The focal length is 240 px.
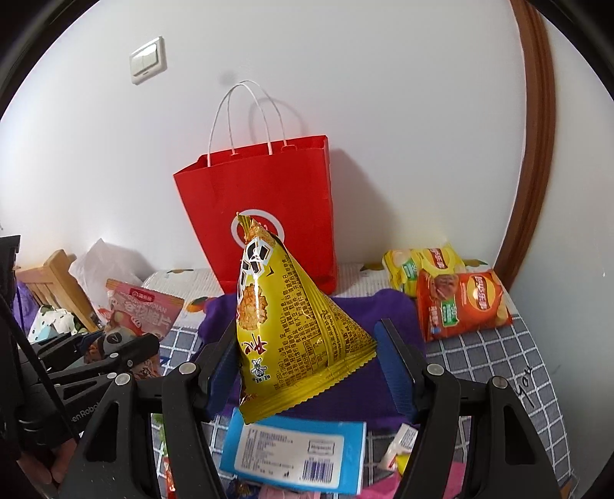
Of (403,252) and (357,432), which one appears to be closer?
(357,432)

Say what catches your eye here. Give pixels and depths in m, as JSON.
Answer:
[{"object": "yellow triangular snack bag", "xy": [292, 326], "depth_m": 0.089}]

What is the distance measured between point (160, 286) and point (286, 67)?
0.561 m

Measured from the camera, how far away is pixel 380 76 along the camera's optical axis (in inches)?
11.55

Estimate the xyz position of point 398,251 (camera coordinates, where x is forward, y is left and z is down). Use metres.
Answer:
(0.443, -0.169, -0.019)

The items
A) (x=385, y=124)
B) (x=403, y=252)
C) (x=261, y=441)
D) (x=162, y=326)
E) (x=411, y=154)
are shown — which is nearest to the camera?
(x=162, y=326)

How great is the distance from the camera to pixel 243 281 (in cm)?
9.2

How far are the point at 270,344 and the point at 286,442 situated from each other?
0.652 ft

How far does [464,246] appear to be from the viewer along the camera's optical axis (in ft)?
1.622

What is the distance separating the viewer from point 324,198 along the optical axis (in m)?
0.312

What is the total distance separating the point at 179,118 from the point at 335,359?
475 millimetres

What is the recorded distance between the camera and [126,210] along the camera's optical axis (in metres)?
0.456

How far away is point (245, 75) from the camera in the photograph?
29.6cm

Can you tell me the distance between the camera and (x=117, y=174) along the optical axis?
396 mm

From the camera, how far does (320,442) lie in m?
0.196

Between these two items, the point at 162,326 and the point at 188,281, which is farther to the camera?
the point at 188,281

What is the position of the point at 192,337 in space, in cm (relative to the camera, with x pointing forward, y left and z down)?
(38.2, 22.0, 14.2)

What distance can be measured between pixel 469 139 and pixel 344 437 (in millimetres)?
527
